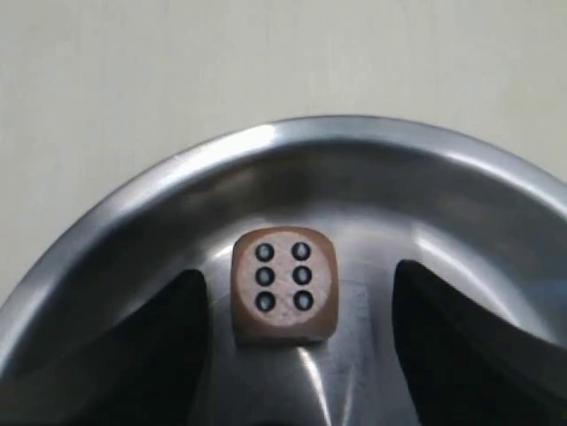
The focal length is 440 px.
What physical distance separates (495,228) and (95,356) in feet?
0.369

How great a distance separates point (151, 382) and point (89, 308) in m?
0.049

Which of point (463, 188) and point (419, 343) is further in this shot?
point (463, 188)

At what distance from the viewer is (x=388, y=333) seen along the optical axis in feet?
0.461

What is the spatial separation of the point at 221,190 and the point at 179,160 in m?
0.016

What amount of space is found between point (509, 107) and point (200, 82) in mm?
121

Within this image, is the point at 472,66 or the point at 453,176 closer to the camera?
the point at 453,176

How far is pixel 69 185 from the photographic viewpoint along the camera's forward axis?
0.152 meters

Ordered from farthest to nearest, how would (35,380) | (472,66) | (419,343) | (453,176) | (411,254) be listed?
(472,66) → (411,254) → (453,176) → (419,343) → (35,380)

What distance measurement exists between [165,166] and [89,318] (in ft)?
0.151

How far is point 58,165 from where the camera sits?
0.153 meters

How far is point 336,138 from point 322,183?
0.77 inches

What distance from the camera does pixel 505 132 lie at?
169 millimetres

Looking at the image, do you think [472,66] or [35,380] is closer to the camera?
[35,380]

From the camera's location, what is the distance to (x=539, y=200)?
4.61 inches

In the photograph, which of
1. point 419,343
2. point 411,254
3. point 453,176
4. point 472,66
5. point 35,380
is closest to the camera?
point 35,380

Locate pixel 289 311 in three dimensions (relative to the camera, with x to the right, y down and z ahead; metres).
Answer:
(0.002, 0.030, 0.114)

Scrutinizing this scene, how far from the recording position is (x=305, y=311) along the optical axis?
0.114 meters

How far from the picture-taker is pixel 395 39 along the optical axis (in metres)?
0.179

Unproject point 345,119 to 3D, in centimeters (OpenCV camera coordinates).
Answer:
(1.7, -2.1, 11.9)

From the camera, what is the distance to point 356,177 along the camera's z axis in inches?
5.25

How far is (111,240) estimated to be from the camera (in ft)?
0.351

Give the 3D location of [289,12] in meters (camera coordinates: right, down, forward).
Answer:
(0.003, -0.074, 0.179)
